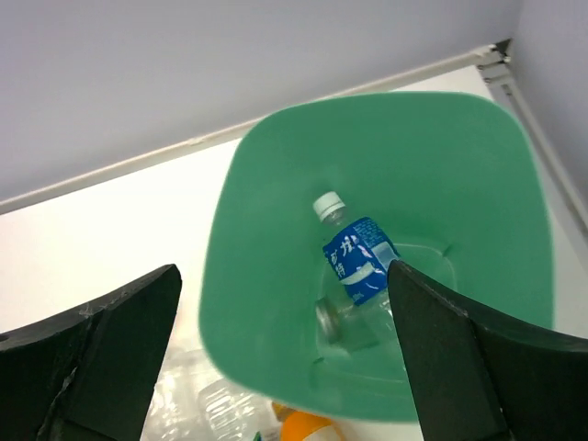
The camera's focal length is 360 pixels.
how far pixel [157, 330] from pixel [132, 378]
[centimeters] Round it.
approximately 2 centimeters
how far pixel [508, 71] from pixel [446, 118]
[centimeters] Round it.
approximately 41 centimeters
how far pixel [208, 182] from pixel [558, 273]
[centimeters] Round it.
approximately 51 centimeters
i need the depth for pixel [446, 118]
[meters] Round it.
approximately 0.26 meters
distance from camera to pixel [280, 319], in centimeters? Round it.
approximately 33 centimeters
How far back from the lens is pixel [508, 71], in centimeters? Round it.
approximately 56 centimeters
